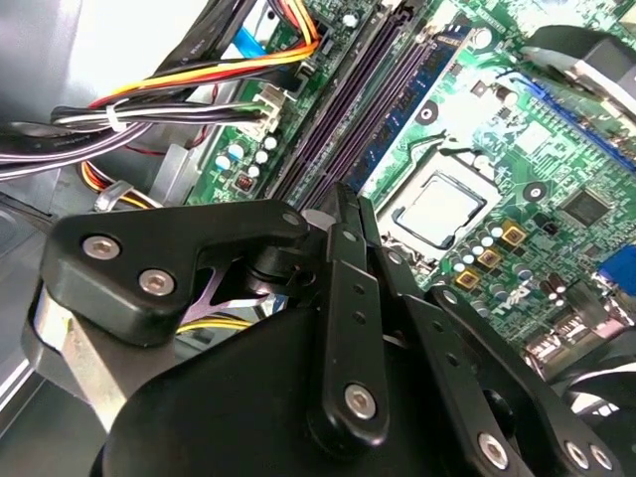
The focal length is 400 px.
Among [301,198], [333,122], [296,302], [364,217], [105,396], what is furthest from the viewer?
[301,198]

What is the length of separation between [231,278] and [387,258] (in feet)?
0.16

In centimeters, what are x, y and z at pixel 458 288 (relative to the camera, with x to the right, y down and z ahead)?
(8.8, 3.3, 24.4)

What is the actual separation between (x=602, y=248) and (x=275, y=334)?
0.23 meters

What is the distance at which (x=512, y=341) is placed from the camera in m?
0.27

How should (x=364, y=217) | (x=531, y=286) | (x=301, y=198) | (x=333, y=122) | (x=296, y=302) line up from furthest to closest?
(x=531, y=286)
(x=301, y=198)
(x=333, y=122)
(x=364, y=217)
(x=296, y=302)

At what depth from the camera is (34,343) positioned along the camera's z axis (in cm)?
8.1

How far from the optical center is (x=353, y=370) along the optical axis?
0.228 feet

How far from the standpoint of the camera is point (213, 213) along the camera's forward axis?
0.10 m

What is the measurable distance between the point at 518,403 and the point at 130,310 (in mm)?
90

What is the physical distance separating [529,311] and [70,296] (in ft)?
0.85

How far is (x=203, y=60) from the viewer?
138 mm

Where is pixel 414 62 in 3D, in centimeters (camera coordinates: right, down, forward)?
(4.4, -7.7, 17.5)

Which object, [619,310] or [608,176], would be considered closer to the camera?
[608,176]

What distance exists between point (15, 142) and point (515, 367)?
17.2cm

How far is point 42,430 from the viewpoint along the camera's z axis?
0.20 metres

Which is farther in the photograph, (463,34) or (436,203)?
(436,203)

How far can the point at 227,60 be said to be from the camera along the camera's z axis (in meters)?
0.14

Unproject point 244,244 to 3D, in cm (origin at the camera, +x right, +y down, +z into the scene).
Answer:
(-1.9, 0.3, 10.2)

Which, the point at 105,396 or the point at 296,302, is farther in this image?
the point at 296,302

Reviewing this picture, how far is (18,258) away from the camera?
0.522ft

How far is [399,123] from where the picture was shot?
0.17 metres

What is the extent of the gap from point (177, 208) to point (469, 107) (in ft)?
0.50
